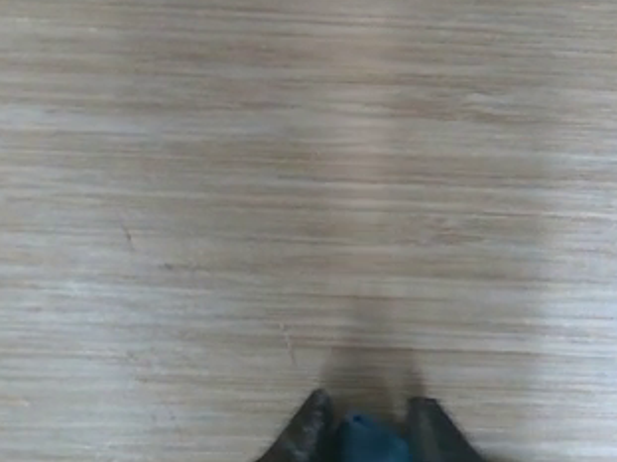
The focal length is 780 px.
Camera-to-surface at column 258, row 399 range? 5.9 in
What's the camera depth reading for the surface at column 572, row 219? 5.4 in
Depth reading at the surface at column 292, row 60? 5.3 in
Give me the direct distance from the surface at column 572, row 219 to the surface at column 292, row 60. 2.2 in
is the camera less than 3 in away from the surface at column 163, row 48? no
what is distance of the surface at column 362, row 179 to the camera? 5.5 in
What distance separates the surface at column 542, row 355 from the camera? 5.6 in
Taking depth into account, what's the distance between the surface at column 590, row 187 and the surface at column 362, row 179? 1.6 in
